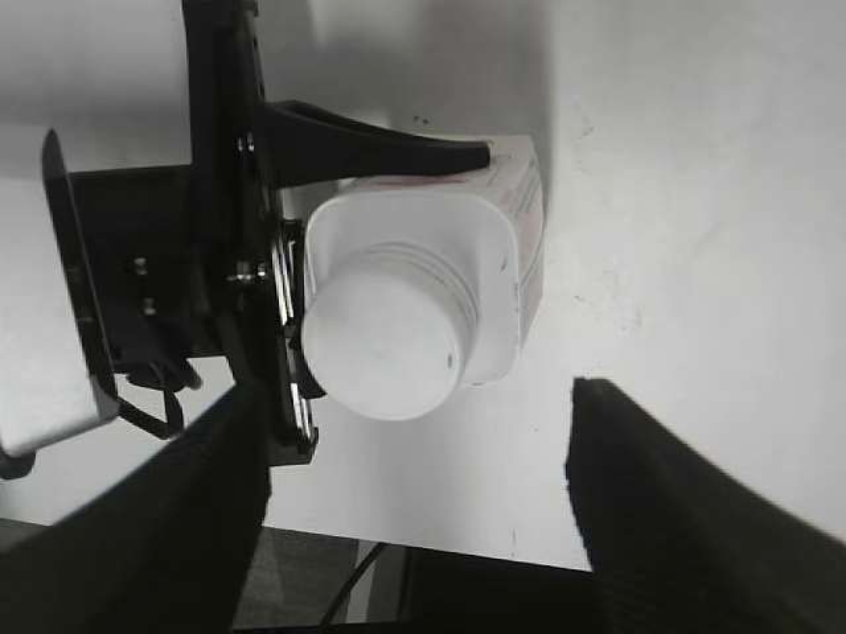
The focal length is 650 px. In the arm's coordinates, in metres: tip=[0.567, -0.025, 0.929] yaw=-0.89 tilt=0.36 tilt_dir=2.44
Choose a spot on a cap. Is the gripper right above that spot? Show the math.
Cap: pixel (385, 346)
Spot straight below the gripper: (468, 337)
Error right in the picture ≈ -0.018 m
Error up in the picture ≈ -0.002 m
Picture right, in the arm's axes = (cos(yaw), sin(yaw)) = (cos(-0.89), sin(-0.89)) = (0.629, -0.777)
Picture up, in the arm's axes = (-sin(yaw), cos(yaw)) = (0.777, 0.629)
Move = error right × picture right + error up × picture up = -0.018 × (0.629, -0.777) + (-0.002) × (0.777, 0.629) = (-0.013, 0.013) m
Target = tip + move = (0.567, -0.025) + (-0.013, 0.013) = (0.554, -0.012) m
Length of the move = √((-0.013)² + 0.013²) = 0.018 m
Lined up (within 0.02 m)? 0.018 < 0.02, so yes
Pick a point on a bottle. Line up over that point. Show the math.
Bottle: pixel (509, 252)
Spot straight below the gripper: (468, 337)
Error right in the picture ≈ 0.003 m
Error up in the picture ≈ 0.010 m
Picture right, in the arm's axes = (cos(yaw), sin(yaw)) = (cos(-0.89), sin(-0.89)) = (0.629, -0.777)
Picture up, in the arm's axes = (-sin(yaw), cos(yaw)) = (0.777, 0.629)
Move = error right × picture right + error up × picture up = 0.003 × (0.629, -0.777) + 0.010 × (0.777, 0.629) = (0.010, 0.004) m
Target = tip + move = (0.567, -0.025) + (0.010, 0.004) = (0.577, -0.021) m
Length of the move = √(0.010² + 0.004²) = 0.011 m
Lined up before moving (within 0.02 m)? 0.011 < 0.02, so yes
